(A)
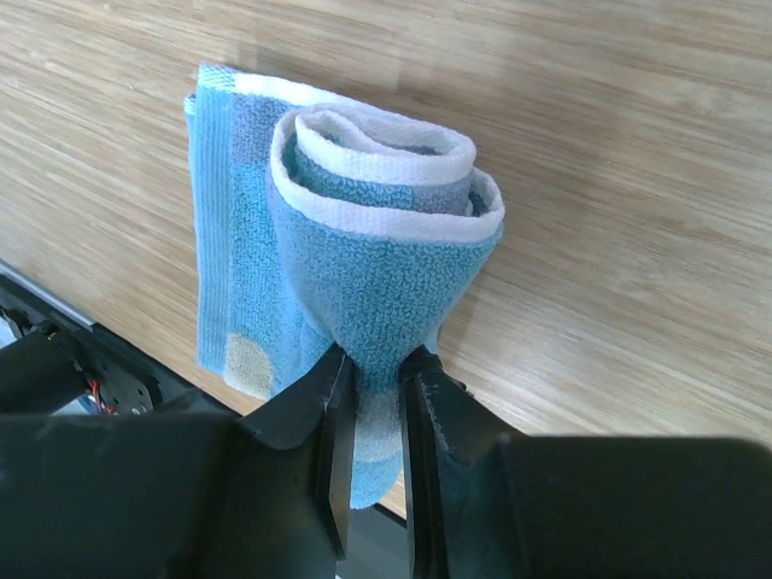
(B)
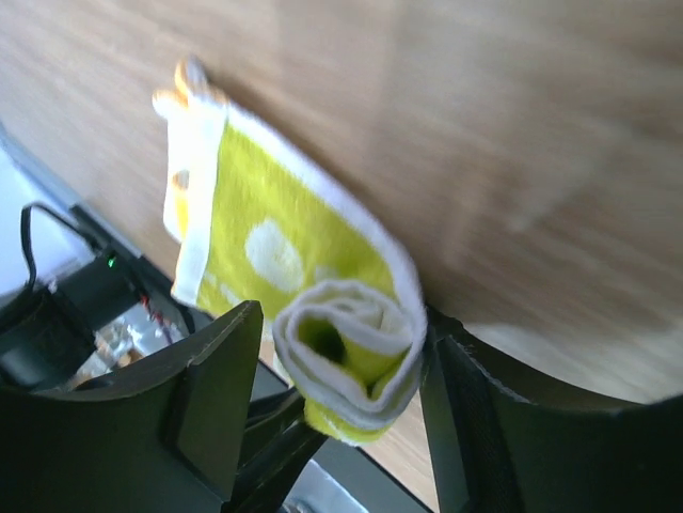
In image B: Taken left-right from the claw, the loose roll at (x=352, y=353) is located 6 mm to the right.
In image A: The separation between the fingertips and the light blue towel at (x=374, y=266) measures 48 mm.
